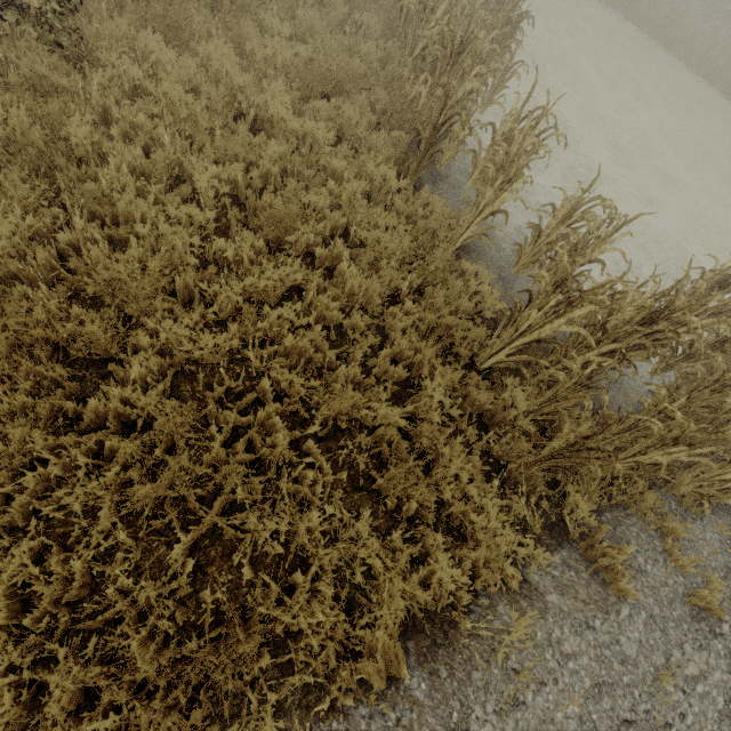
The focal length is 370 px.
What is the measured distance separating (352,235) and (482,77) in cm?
571

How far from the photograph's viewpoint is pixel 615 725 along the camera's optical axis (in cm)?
299

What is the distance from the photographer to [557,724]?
285 centimetres

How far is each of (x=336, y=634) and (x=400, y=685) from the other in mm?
606

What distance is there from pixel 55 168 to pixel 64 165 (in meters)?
0.56

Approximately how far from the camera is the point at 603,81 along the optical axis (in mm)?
16141

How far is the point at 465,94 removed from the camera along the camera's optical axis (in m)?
7.88

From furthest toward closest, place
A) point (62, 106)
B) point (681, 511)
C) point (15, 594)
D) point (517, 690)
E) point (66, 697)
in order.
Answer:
point (681, 511) → point (62, 106) → point (517, 690) → point (15, 594) → point (66, 697)

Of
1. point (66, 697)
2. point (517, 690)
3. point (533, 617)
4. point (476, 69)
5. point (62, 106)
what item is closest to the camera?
point (66, 697)

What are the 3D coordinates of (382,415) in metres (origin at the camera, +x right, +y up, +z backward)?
(0.16, -0.49, -3.61)

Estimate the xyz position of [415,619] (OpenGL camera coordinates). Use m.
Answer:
(0.44, -2.24, -3.23)

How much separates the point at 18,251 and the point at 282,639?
4.15 metres

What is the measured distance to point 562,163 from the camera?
9812 mm

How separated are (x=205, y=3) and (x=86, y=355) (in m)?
6.62

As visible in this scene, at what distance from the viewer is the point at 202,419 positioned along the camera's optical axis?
138 inches

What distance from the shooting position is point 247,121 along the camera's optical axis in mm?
5461

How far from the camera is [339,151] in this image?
5988 millimetres

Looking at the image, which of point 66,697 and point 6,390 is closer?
point 66,697

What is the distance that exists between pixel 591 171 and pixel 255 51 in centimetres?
931

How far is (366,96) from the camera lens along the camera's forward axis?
706 centimetres

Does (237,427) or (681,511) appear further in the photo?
(681,511)

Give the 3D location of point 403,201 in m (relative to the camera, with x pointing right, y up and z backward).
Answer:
(0.60, 2.57, -5.72)
